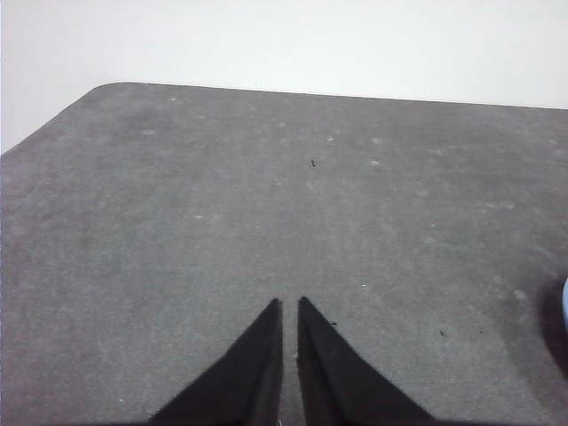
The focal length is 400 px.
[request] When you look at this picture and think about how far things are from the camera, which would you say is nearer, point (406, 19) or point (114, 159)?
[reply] point (114, 159)
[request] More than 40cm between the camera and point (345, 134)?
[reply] yes
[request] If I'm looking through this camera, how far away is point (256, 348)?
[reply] around 9.1cm
